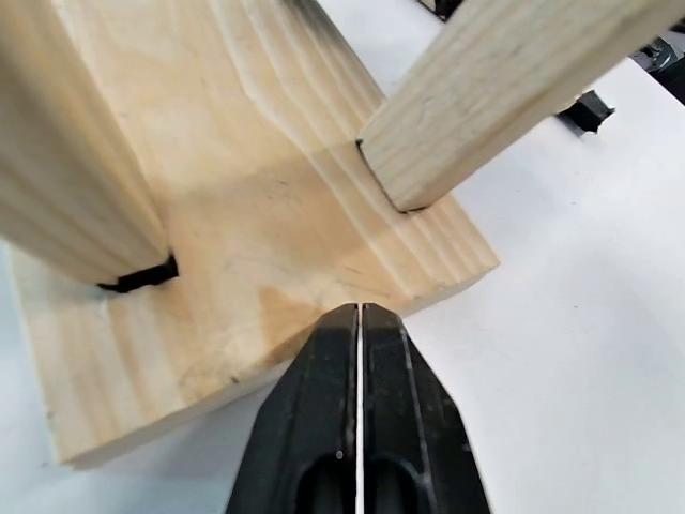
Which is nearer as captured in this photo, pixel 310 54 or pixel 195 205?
pixel 195 205

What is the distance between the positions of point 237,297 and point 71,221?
40 mm

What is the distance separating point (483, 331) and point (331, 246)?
8.5cm

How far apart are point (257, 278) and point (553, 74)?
97mm

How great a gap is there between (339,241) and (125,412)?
0.073 m

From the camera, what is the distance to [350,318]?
0.088 m

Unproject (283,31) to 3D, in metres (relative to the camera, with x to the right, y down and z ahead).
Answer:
(-0.032, -0.114, 0.148)

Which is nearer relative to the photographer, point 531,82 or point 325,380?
point 325,380

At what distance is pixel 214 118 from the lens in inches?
4.42

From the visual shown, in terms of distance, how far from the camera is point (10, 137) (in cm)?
4.5

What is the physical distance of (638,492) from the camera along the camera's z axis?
13.9cm

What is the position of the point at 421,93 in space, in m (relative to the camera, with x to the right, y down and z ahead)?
(0.024, -0.067, 0.115)

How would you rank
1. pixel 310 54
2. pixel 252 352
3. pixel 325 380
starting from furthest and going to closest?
pixel 310 54, pixel 252 352, pixel 325 380

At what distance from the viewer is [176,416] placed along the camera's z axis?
0.080 meters

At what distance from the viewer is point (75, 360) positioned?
75 mm

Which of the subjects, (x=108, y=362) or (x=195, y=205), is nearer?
(x=108, y=362)

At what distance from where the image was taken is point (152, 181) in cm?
9.6

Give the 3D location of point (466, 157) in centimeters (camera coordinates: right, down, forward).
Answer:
(3.9, -4.3, 11.3)

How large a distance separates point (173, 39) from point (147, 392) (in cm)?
12.6

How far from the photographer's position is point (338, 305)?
100 mm

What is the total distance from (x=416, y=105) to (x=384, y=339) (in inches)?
3.49

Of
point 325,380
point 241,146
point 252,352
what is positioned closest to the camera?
point 325,380

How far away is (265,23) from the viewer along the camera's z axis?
0.147m
